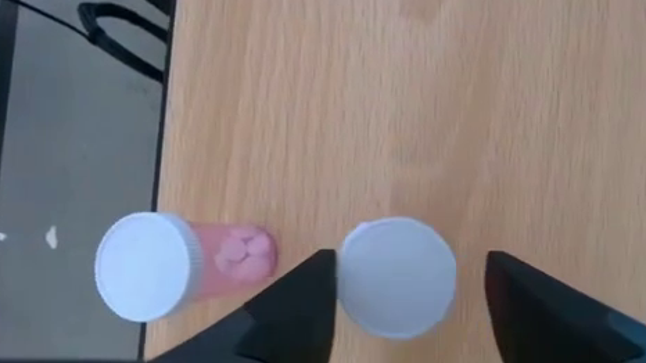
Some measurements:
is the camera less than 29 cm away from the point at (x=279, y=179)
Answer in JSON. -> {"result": true}
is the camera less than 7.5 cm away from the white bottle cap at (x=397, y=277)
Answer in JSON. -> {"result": false}
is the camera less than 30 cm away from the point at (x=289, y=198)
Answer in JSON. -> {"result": true}
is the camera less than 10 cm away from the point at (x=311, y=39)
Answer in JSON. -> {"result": false}
